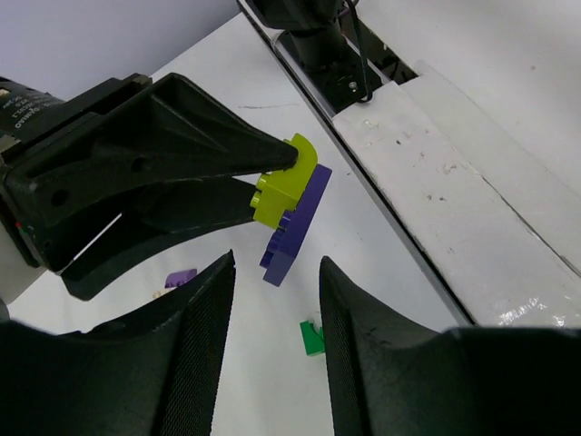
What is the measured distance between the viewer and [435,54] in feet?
1.493

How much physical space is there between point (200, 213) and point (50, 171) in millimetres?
79

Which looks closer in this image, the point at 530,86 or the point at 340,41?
the point at 530,86

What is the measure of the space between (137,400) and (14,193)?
0.351 ft

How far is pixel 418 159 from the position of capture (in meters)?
0.388

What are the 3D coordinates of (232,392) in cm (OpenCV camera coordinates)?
(-5.8, 17.7, 36.4)

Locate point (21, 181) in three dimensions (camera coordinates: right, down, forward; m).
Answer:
(-0.094, -0.014, 0.123)

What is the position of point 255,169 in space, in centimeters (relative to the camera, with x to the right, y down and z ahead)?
(-1.7, -2.5, 17.8)

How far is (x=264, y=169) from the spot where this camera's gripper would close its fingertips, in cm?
5.4

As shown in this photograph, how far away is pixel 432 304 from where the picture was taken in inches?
12.96

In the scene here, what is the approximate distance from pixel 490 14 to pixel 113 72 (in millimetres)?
630

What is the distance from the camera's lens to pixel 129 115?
0.163 meters

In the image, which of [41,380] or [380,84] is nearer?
[41,380]

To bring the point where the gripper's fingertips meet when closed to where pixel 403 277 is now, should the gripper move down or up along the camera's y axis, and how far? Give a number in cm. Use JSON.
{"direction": "down", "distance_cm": 3.8}

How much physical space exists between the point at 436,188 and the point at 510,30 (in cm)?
23.8

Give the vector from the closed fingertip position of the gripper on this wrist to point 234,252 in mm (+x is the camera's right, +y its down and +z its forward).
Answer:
(-60, 21, 283)

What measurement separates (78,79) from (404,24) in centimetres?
57.4

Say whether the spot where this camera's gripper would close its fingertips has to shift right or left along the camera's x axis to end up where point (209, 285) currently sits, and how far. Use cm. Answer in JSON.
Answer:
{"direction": "left", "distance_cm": 1.8}

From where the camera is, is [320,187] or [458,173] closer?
[320,187]

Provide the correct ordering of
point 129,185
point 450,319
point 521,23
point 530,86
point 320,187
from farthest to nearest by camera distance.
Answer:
1. point 521,23
2. point 530,86
3. point 450,319
4. point 320,187
5. point 129,185

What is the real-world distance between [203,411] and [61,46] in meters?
0.715

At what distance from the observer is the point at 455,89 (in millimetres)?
421

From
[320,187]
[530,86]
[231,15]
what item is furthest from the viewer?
[231,15]

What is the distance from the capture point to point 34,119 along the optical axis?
0.152 m

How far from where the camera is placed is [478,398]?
1.22 inches

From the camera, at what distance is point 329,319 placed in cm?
11.1

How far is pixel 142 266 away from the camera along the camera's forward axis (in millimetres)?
477
